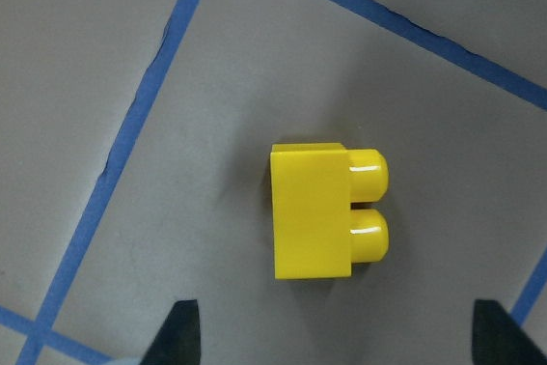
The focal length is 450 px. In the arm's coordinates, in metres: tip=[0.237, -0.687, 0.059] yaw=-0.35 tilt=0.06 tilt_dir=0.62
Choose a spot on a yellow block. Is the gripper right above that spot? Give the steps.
Yellow block: pixel (322, 236)
Going straight down, the gripper lands at: (327, 260)
Error right in the picture ≈ -0.002 m
Error up in the picture ≈ 0.012 m
Picture right, in the arm's axes = (cos(yaw), sin(yaw)) = (cos(-0.35), sin(-0.35)) = (0.939, -0.343)
Picture up, in the arm's axes = (-sin(yaw), cos(yaw)) = (0.343, 0.939)
Move = error right × picture right + error up × picture up = -0.002 × (0.939, -0.343) + 0.012 × (0.343, 0.939) = (0.002, 0.012) m
Target = tip + move = (0.237, -0.687) + (0.002, 0.012) = (0.239, -0.675) m
Length of the move = √(0.002² + 0.012²) = 0.012 m
Lined up (within 0.02 m)? 0.012 < 0.02, so yes
